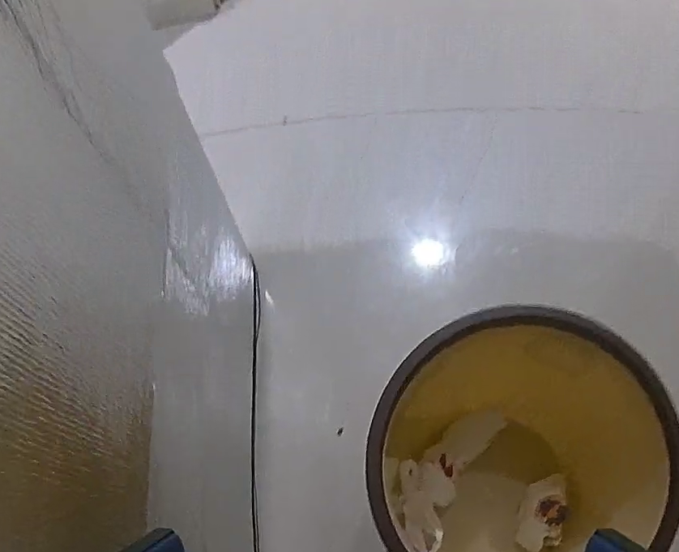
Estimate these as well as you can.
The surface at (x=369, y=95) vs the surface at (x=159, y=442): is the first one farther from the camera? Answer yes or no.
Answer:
Yes
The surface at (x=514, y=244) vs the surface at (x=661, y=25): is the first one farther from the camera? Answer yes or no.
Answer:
No
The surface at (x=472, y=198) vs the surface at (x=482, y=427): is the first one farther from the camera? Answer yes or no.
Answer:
Yes
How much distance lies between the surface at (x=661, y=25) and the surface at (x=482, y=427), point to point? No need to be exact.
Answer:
0.86 m
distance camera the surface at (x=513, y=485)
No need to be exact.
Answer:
0.63 m
